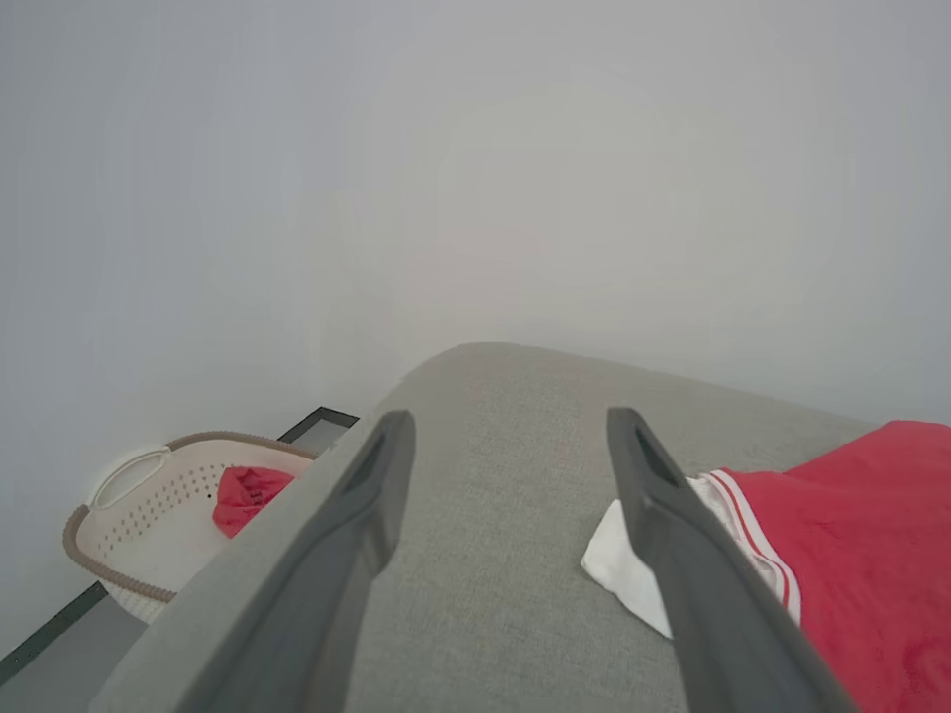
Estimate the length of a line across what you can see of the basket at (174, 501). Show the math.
True span ≈ 26.2 cm
Endpoints: (98, 578), (242, 435)
Span in pixels = √((242 − 98)² + (578 − 435)²) = 203 px
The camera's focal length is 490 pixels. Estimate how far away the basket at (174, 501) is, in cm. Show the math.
Distance from the camera = focal length × true span / span in pixels = 490 × 26.2 / 203 = 63.2 cm
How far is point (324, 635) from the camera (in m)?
0.06
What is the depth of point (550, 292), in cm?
72.8
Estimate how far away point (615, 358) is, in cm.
74.7
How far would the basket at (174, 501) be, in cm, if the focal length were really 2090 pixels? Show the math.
Distance from the camera = focal length × true span / span in pixels = 2090 × 26.2 / 203 = 269.7 cm
